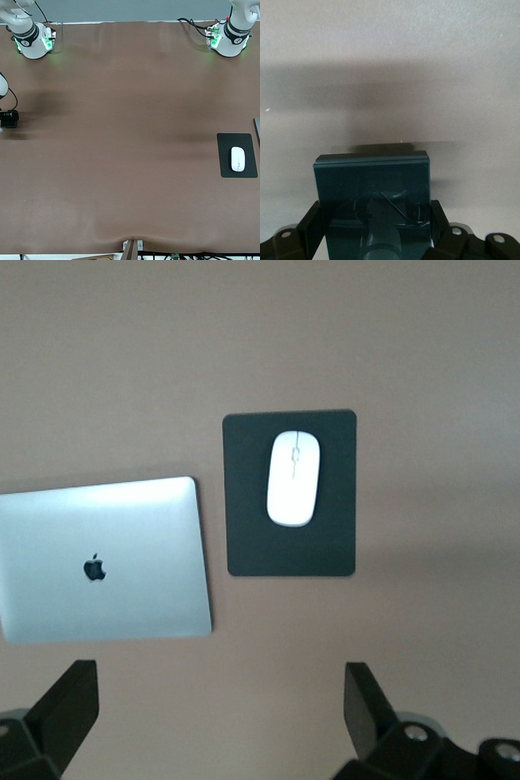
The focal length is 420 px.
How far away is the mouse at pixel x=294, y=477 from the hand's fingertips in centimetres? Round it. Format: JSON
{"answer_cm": 37}
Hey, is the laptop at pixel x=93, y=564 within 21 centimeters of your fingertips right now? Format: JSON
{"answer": false}
